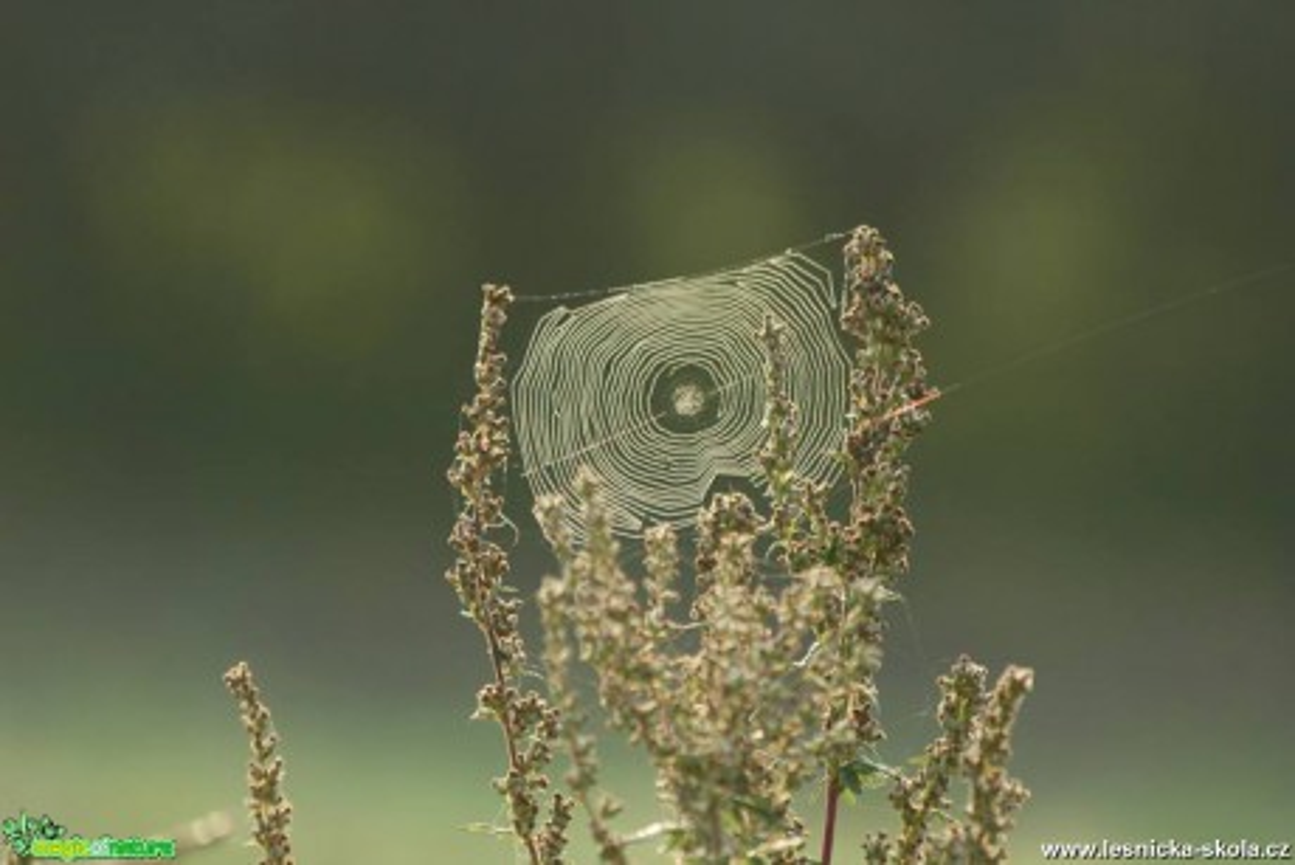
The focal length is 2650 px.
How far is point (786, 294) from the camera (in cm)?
71.8
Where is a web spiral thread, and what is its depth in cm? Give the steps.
Location: (679, 390)
Opposite edges: (519, 446), (834, 333)
Apparent span = √((834 - 519)² + (446 - 333)²) = 335 px
Physical span ≈ 9.0 cm
Distance = focal length × physical span / apparent span = 2650 × 9.0 / 335 = 71.2 cm
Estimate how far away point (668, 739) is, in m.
0.456
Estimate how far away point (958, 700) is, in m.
0.503
